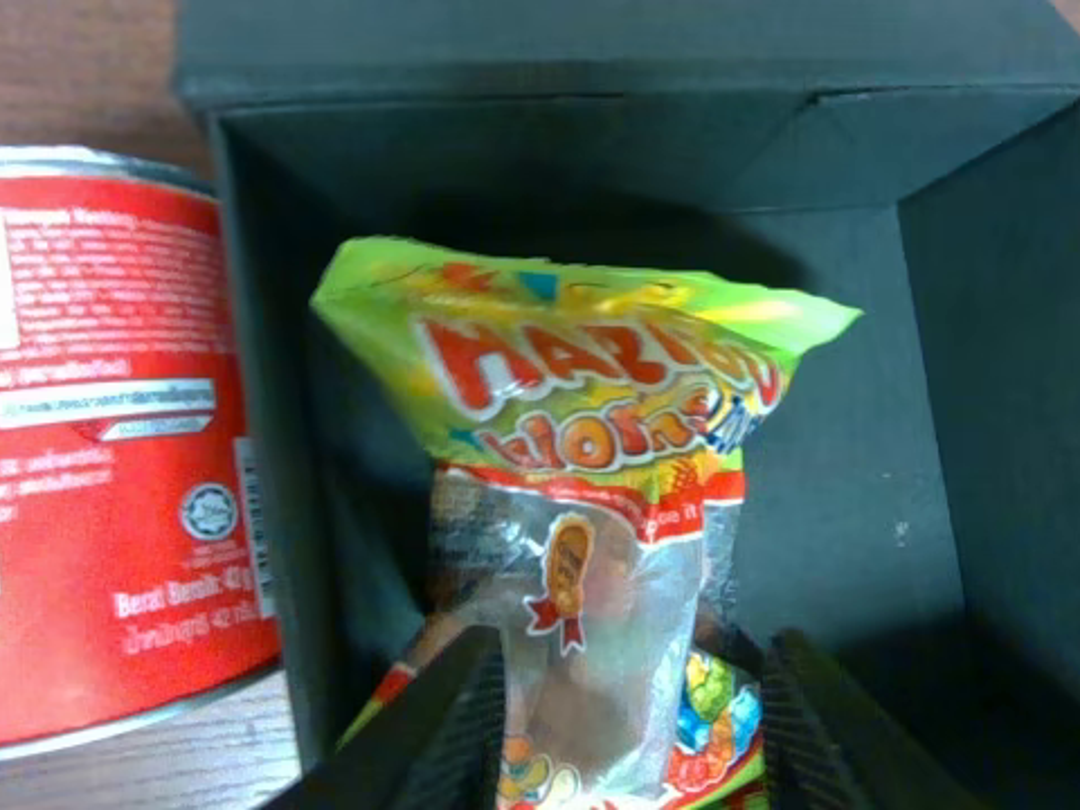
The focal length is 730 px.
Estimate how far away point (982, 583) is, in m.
0.234
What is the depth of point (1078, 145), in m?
0.173
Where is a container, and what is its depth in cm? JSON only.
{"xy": [831, 147], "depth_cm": 18.5}
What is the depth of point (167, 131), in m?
0.191
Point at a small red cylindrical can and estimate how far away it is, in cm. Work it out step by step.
Location: (91, 583)
Edges: (91, 151), (91, 739)
Apparent span = 739 - 151 = 588 px
Real span ~ 10.4 cm
Depth = focal length * real span / apparent span = 730 * 10.4 / 588 = 12.9 cm
